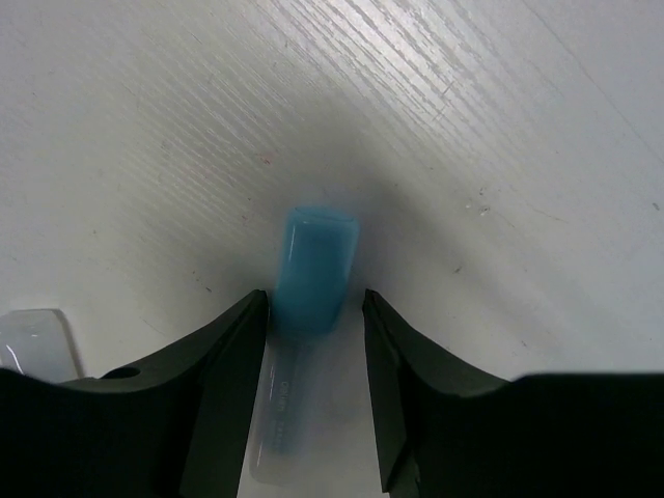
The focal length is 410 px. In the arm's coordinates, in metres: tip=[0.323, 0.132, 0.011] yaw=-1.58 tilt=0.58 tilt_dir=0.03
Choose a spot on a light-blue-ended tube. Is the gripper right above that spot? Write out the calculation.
Light-blue-ended tube: pixel (320, 259)
Going straight down, the gripper lands at: (315, 300)
Gap right in the image ≈ 0.002 m
Gap up in the image ≈ 0.019 m
Image right, in the arm's axes = (cos(yaw), sin(yaw)) = (cos(-1.58), sin(-1.58)) = (-0.009, -1.000)
Image up, in the arm's axes = (-sin(yaw), cos(yaw)) = (1.000, -0.009)
Move = gap right · image right + gap up · image up = 0.002 · (-0.009, -1.000) + 0.019 · (1.000, -0.009) = (0.019, -0.002) m
New position = tip + move = (0.323, 0.132) + (0.019, -0.002) = (0.342, 0.130) m
Distance to move = √(0.019² + (-0.002)²) = 0.019 m
Lined up (within 0.02 m)? 0.019 < 0.02, so yes
